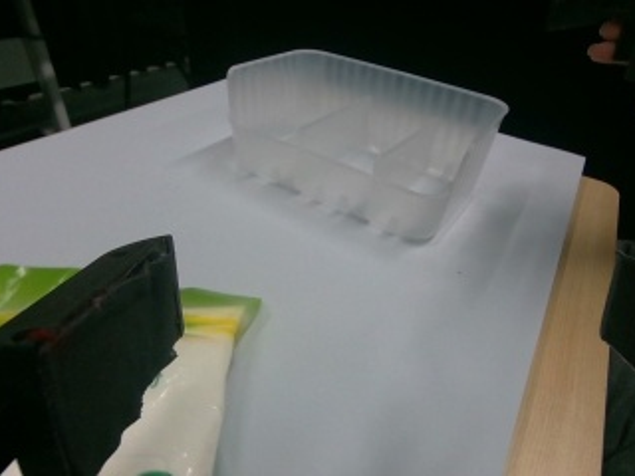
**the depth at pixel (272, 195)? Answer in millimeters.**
399 mm

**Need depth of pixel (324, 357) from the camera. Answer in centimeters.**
26.0 cm

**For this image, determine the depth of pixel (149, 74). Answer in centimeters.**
242.8 cm

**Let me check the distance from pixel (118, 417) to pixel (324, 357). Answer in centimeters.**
20.3 cm

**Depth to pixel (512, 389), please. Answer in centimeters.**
24.6 cm

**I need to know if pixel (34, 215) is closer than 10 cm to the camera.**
no

